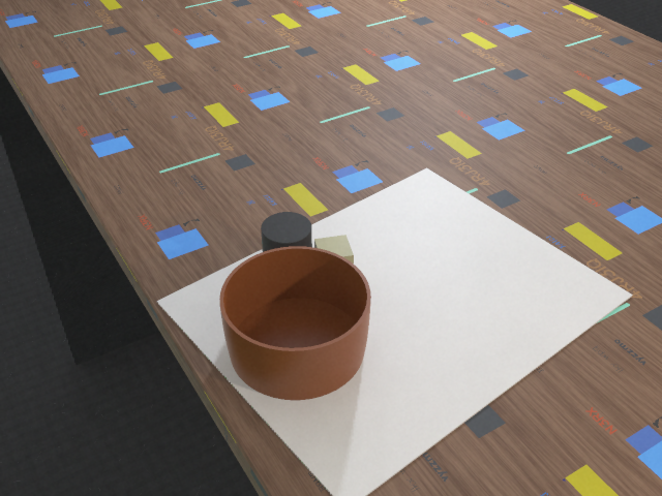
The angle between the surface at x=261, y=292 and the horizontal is 86°.
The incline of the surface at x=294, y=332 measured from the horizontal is 0°.
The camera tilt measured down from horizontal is 40°.
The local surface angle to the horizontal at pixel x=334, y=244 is 0°.
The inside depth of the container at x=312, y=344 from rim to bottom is 5.8 cm.
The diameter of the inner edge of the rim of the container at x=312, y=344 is 11.8 cm.
